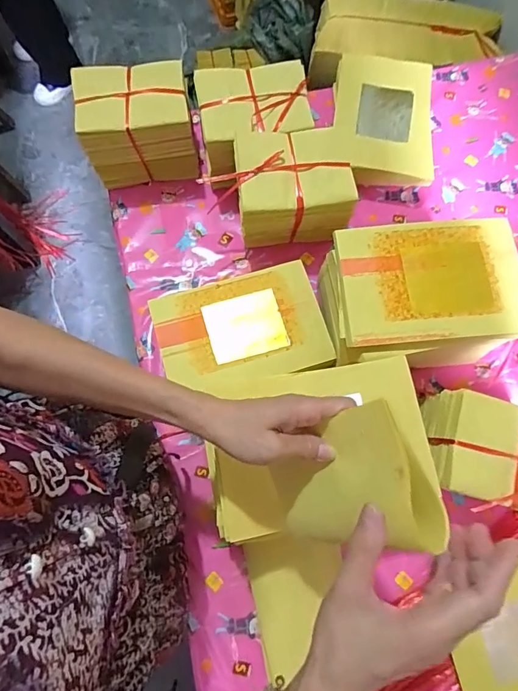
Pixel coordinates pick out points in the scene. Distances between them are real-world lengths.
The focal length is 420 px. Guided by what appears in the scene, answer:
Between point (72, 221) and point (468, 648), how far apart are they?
1602 mm

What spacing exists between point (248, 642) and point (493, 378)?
519 mm

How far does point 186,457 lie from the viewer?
0.61m

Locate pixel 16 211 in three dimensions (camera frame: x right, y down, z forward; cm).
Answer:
(-84.8, -46.9, 146.5)

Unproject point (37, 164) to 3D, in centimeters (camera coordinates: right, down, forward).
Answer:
(-85.4, -69.7, 161.7)

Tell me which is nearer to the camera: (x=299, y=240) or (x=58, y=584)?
(x=58, y=584)

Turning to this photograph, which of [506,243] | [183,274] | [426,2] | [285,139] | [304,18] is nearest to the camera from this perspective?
[506,243]

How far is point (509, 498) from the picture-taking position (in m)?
0.49

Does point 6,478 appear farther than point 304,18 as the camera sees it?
No

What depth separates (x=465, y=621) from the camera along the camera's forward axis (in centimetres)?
25.5

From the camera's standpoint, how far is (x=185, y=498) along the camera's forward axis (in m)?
0.59

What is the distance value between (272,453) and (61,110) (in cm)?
179.2

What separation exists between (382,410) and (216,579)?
398mm

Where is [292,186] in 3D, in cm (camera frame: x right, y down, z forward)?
(4.6, -21.9, 57.8)

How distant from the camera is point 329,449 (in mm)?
351

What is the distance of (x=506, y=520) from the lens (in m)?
0.60

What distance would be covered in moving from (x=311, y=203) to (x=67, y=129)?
142.9 cm

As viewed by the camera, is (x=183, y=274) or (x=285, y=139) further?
(x=183, y=274)

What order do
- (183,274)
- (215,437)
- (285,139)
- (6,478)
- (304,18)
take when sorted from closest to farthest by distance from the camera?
(6,478) → (215,437) → (285,139) → (183,274) → (304,18)

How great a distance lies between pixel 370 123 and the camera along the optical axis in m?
0.70

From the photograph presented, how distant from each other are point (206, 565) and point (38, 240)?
4.379 feet

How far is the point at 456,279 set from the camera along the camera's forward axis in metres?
0.53

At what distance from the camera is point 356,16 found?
3.369 feet
